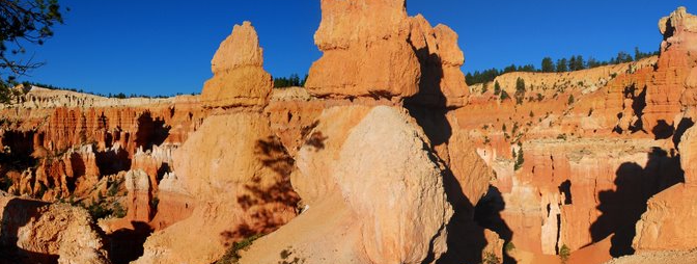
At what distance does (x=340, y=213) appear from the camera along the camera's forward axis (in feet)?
47.0

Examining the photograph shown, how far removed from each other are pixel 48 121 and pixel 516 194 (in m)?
61.0

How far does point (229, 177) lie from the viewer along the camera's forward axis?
1722 cm

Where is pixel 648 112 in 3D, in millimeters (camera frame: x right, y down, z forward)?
(18380, -1167, 32415)

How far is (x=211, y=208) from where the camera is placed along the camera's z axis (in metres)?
17.5

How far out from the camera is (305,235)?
45.6 feet

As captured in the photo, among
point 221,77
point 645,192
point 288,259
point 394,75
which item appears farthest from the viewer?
point 645,192

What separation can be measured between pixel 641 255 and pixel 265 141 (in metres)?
11.5

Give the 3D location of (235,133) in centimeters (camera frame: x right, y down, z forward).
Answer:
(-379, 5, 1763)

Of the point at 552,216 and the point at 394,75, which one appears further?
the point at 552,216

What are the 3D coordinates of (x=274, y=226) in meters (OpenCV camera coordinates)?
(-2.51, 3.18, 17.67)

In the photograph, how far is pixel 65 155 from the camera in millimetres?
42816

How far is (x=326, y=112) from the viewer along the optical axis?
17668 mm

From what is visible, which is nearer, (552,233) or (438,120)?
(438,120)

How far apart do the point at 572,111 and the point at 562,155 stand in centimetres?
2582

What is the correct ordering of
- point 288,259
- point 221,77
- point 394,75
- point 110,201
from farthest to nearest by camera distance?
point 110,201, point 221,77, point 394,75, point 288,259

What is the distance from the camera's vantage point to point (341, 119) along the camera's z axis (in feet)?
55.4

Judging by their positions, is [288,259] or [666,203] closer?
[288,259]

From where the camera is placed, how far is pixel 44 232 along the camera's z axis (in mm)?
15901

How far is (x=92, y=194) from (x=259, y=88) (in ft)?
83.7

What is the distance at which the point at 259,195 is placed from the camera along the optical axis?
17.6 metres

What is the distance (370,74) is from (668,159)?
16.7m

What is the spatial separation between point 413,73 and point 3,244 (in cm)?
1315
